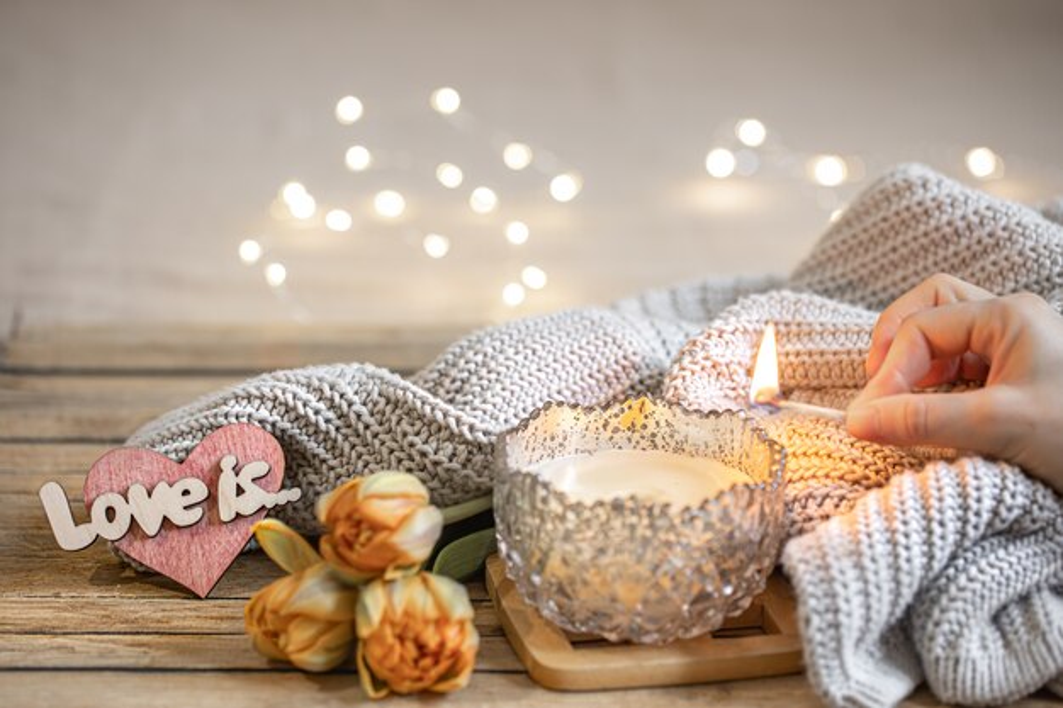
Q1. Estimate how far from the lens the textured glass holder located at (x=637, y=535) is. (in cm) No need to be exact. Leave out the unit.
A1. 66

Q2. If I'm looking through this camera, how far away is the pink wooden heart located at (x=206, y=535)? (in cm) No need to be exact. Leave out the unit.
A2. 75

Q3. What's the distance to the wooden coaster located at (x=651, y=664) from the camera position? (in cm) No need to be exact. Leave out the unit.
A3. 67

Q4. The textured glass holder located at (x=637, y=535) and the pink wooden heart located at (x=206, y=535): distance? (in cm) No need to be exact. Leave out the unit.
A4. 19

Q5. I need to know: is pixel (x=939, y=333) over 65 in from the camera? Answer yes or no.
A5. No.

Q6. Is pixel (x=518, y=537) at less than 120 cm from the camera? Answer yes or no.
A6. Yes.

